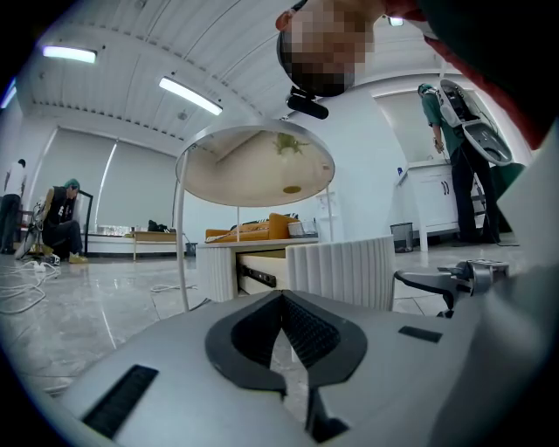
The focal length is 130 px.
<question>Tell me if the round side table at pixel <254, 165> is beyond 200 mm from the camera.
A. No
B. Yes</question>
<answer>B</answer>
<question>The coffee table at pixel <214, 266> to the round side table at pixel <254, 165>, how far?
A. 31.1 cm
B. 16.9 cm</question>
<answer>A</answer>
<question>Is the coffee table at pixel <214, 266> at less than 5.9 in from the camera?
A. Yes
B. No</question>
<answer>B</answer>
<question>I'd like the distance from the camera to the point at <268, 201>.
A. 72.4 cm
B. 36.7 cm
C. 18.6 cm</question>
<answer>A</answer>
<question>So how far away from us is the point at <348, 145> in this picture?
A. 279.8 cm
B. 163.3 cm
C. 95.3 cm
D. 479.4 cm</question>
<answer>B</answer>
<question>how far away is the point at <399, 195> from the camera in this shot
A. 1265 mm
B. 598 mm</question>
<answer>A</answer>
